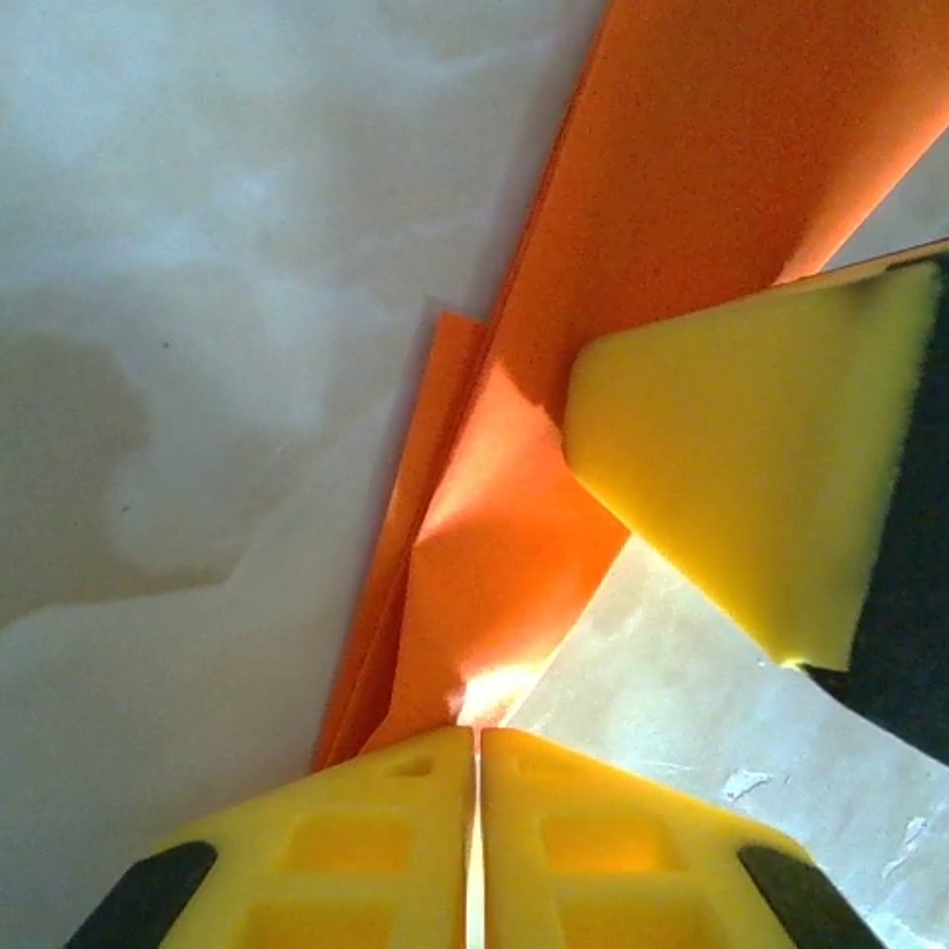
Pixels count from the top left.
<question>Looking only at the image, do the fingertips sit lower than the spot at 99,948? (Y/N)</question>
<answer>N</answer>
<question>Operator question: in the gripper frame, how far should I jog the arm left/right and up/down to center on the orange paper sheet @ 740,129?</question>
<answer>1.3 inches right, 2.7 inches up</answer>
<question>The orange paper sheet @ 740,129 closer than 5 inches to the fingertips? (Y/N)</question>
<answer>Y</answer>
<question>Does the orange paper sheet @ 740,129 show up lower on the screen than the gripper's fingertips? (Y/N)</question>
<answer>N</answer>
